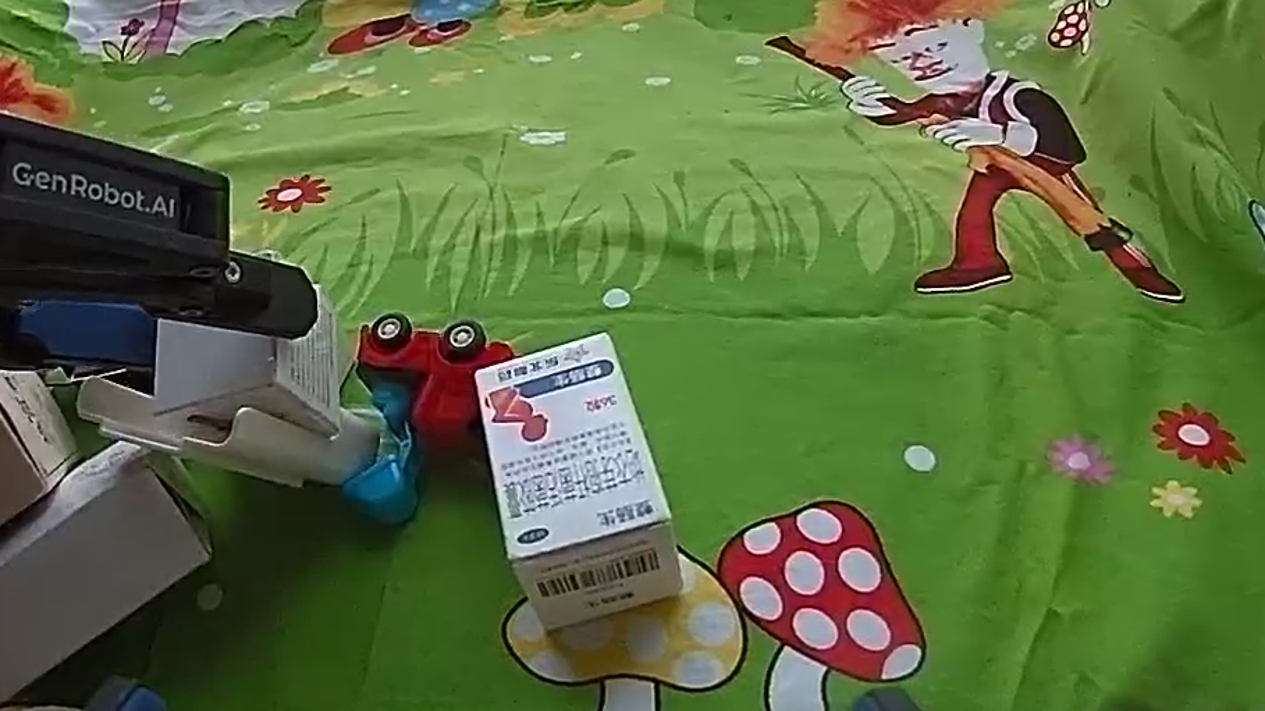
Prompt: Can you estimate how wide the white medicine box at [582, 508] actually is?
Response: around 0.041 meters

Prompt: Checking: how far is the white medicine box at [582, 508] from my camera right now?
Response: around 0.210 meters

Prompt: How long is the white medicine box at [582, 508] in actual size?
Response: around 0.075 meters

